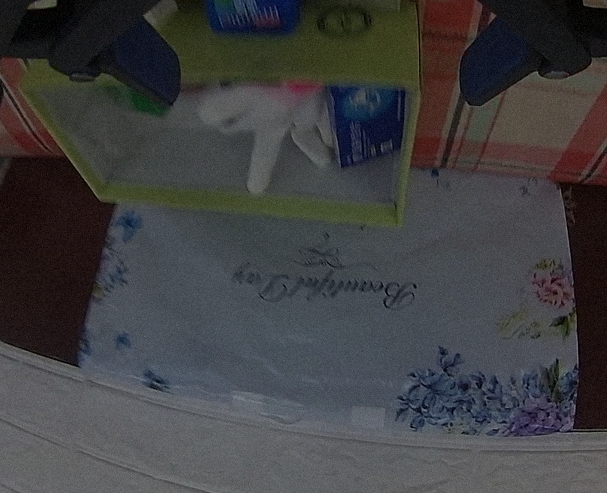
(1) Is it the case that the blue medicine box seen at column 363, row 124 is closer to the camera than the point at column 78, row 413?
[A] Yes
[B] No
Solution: [A] Yes
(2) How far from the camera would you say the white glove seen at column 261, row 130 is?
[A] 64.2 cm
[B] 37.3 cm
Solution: [B] 37.3 cm
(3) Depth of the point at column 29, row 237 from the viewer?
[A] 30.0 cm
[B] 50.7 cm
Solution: [B] 50.7 cm
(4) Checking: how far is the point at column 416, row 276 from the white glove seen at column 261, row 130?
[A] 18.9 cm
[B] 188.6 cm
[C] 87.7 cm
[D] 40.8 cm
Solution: [A] 18.9 cm
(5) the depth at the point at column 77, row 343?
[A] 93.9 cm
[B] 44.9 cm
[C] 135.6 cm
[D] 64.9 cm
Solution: [B] 44.9 cm
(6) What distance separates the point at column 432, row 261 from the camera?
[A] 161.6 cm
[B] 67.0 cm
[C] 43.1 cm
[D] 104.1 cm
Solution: [C] 43.1 cm
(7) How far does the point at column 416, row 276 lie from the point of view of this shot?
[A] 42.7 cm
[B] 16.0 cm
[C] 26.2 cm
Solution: [A] 42.7 cm
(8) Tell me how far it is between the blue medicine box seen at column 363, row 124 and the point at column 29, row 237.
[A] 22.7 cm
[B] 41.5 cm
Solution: [B] 41.5 cm
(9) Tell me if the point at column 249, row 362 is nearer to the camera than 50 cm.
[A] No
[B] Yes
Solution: [B] Yes
